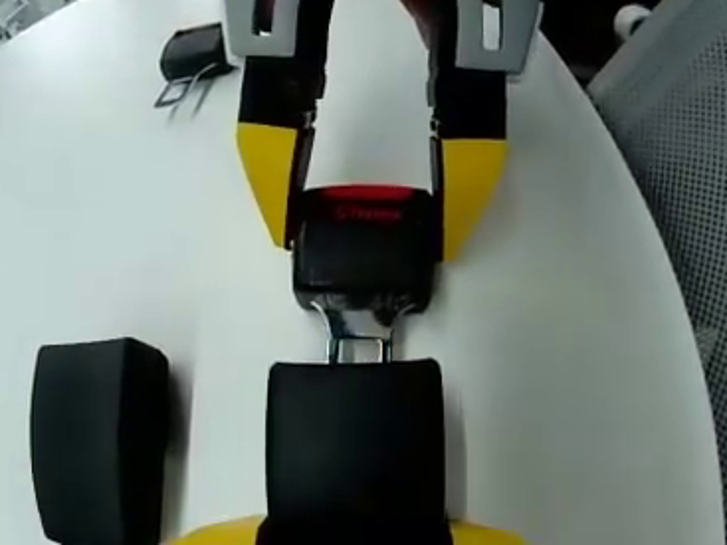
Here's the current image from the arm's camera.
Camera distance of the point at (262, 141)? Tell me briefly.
The point at (262, 141) is at a depth of 12.9 cm.
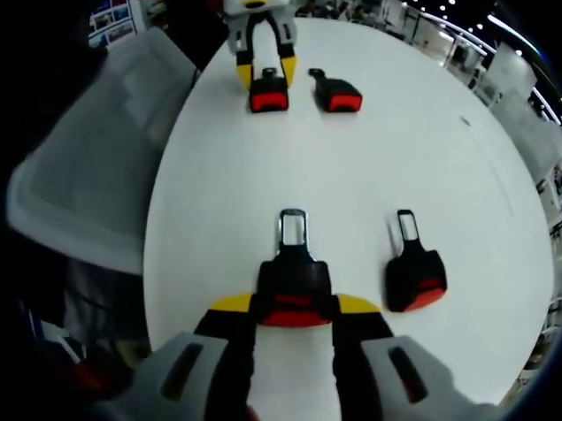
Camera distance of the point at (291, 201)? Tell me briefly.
The point at (291, 201) is at a depth of 16.4 cm.
